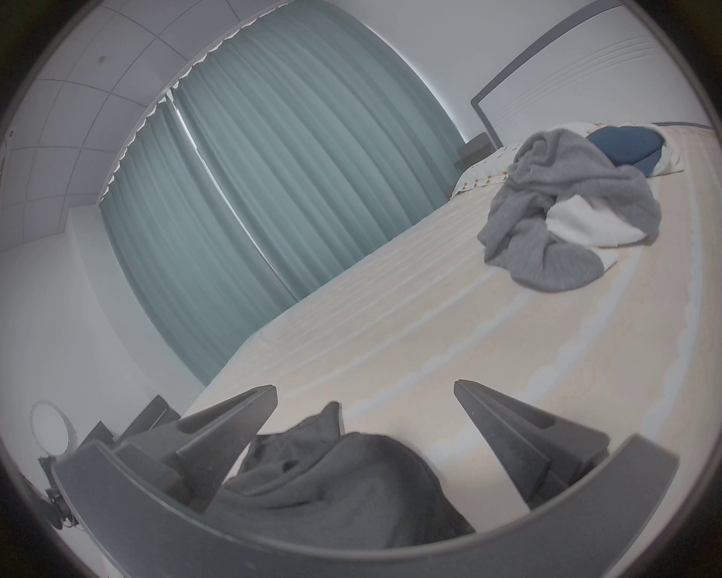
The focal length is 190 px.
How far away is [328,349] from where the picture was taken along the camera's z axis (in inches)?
13.30

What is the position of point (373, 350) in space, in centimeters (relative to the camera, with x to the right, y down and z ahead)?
(1.8, 8.1, 25.5)

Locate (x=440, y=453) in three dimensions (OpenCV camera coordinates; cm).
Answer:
(5.2, 10.7, 9.9)

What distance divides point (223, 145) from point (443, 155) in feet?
5.390

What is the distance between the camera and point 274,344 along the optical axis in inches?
24.09

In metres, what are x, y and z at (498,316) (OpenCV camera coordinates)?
(0.135, 0.026, 0.166)

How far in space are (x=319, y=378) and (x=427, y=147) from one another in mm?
1565

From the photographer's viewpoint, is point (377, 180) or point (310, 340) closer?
point (310, 340)

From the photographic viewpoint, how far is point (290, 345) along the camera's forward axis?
49.0 centimetres

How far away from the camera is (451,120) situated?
3.669ft

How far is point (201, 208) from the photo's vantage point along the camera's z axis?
1193mm

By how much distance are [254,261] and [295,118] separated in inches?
42.17

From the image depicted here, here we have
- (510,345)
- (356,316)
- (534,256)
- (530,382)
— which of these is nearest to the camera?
(530,382)

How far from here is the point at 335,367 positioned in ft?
0.897

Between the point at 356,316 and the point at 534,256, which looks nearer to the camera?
the point at 534,256

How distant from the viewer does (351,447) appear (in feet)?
0.408

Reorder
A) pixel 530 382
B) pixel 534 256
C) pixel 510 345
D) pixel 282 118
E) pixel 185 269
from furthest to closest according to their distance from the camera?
pixel 185 269 → pixel 282 118 → pixel 534 256 → pixel 510 345 → pixel 530 382

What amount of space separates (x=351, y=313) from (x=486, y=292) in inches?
11.16

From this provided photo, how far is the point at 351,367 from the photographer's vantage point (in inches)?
9.80

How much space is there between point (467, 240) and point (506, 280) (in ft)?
0.673

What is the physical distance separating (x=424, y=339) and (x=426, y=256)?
286 millimetres

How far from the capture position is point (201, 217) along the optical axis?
3.995 feet

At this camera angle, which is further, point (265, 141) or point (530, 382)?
point (265, 141)
